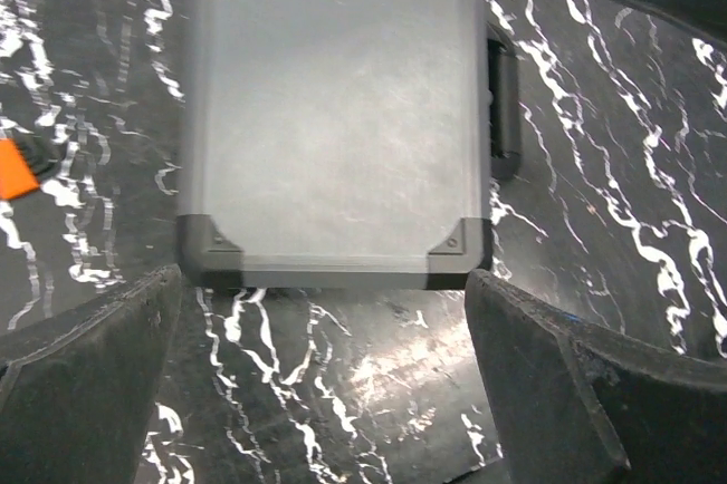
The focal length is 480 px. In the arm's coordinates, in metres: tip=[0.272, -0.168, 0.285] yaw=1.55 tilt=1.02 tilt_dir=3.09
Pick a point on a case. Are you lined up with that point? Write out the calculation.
Case: at (335, 160)
Spot straight below the gripper: (313, 285)
Gap right in the image ≈ 0.014 m
Gap up in the image ≈ 0.082 m
Image right, in the arm's axes = (cos(yaw), sin(yaw)) = (cos(1.55), sin(1.55)) = (0.021, 1.000)
Image up, in the arm's axes = (-sin(yaw), cos(yaw)) = (-1.000, 0.021)
Move = gap right × image right + gap up × image up = 0.014 × (0.021, 1.000) + 0.082 × (-1.000, 0.021) = (-0.082, 0.016) m
Target = tip + move = (0.272, -0.168) + (-0.082, 0.016) = (0.190, -0.152) m
Distance to move = √((-0.082)² + 0.016²) = 0.084 m
Lined up (within 0.02 m)? 0.084 ≥ 0.02, so no
